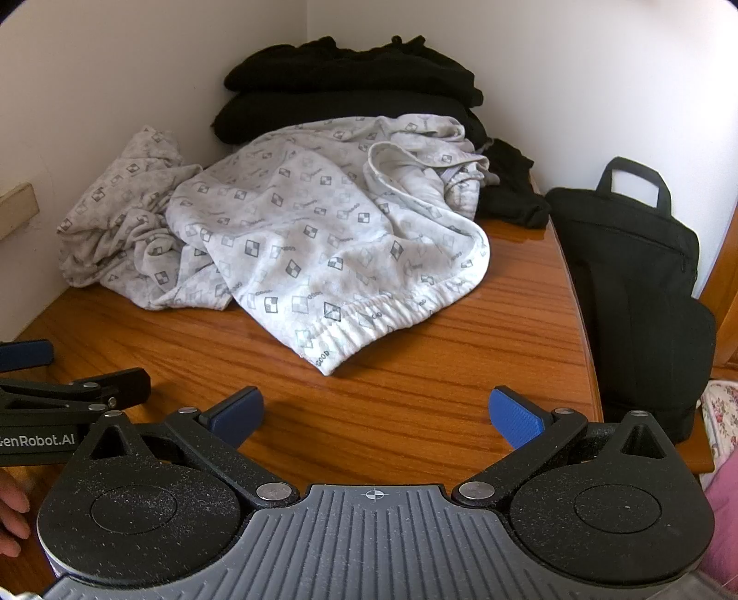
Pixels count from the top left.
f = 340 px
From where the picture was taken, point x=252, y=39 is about 39.6 cm away.
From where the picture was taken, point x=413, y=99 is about 32.6 cm away.
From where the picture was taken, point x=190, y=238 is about 21.3 cm away.
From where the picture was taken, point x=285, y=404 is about 16.4 cm away.
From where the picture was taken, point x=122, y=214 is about 22.3 cm away.
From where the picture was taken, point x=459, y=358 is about 18.8 cm away.
